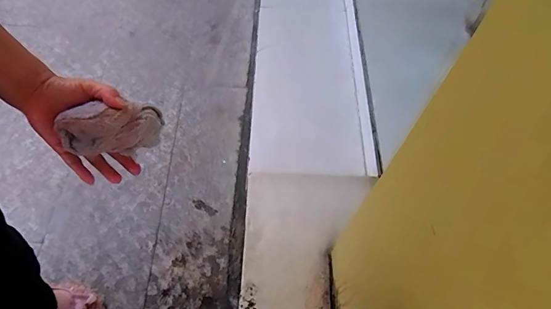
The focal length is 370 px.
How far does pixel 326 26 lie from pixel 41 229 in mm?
1243

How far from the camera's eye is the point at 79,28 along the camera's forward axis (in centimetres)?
151.8

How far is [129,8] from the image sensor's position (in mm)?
1577

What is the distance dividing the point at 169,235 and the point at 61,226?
0.299 meters

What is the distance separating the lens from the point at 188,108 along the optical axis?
50.81 inches

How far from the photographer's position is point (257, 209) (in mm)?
903

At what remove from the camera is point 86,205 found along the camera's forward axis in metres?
1.082

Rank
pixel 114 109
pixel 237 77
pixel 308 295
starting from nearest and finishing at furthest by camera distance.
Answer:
pixel 114 109, pixel 308 295, pixel 237 77

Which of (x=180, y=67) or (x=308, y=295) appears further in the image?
(x=180, y=67)

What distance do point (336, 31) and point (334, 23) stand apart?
0.074 m

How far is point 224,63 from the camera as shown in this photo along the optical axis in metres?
1.421

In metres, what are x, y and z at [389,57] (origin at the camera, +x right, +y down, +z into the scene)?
(0.569, -0.483, 1.860)

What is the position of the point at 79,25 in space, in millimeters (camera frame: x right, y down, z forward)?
(-804, -529, 1529)

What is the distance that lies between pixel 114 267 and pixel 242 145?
509mm

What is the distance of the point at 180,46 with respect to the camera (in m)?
1.471

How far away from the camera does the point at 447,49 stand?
5.051 feet

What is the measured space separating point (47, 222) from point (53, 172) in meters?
0.181

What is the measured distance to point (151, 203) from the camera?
1092 millimetres

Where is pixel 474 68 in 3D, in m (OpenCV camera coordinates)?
(0.241, -0.104, 0.451)

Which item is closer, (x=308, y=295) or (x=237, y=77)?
(x=308, y=295)

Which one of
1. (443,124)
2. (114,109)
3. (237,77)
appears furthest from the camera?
(237,77)

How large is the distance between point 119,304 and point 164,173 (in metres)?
0.386

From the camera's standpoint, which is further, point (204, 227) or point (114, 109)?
point (204, 227)
